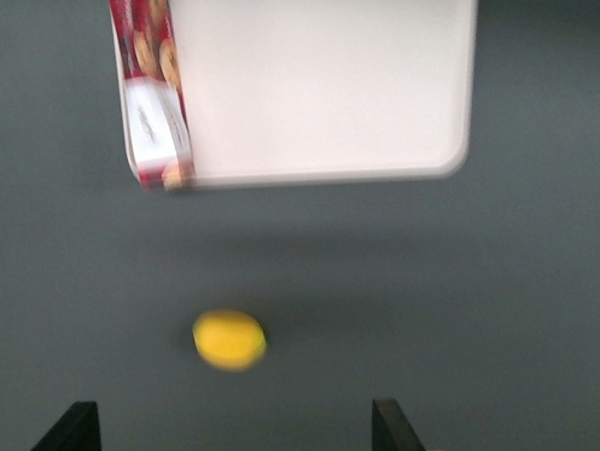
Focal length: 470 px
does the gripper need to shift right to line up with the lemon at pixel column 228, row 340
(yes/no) No
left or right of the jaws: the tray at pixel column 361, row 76 Right
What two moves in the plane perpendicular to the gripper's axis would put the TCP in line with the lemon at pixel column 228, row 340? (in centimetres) Left: 2.9 cm; down: 10.9 cm
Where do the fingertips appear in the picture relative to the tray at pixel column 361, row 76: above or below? Below
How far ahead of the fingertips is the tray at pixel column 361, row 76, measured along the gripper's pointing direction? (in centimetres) 37.0 cm
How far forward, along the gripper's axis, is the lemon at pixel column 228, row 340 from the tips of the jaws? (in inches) 14.1 in
